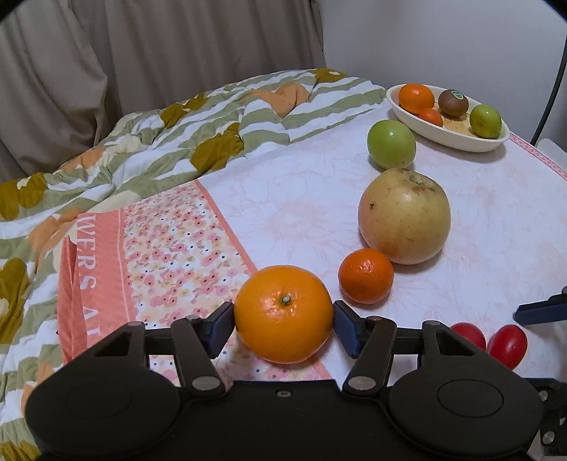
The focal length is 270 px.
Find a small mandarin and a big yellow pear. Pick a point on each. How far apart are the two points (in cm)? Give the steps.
Small mandarin: pixel (366, 276), depth: about 15.6 cm
Big yellow pear: pixel (404, 216), depth: about 15.6 cm
Offset across the image: about 4.6 cm
Depth offset = 15.6 - 15.6 = 0.0 cm
Straight-line distance = sqrt(offset across the image^2 + depth offset^2) = sqrt(4.6^2 + 0.0^2) = 4.6 cm
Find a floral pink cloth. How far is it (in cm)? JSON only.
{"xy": [160, 255], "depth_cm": 22.7}
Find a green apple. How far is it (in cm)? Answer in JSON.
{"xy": [391, 144], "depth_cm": 23.0}
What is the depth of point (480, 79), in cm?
57.3
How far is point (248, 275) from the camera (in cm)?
20.3
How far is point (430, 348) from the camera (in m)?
0.078
